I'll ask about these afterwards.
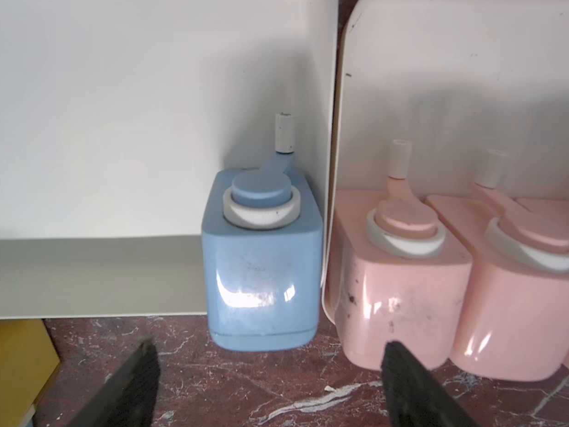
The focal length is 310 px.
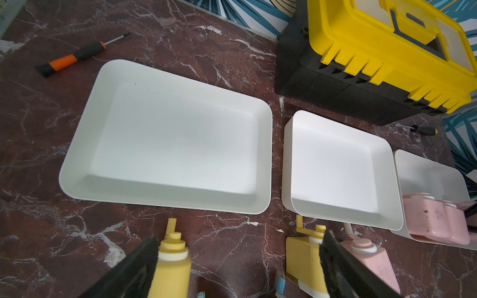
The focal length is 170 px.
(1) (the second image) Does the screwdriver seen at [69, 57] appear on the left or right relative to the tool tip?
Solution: Left
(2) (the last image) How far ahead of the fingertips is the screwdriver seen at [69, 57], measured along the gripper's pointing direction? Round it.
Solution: 22 centimetres
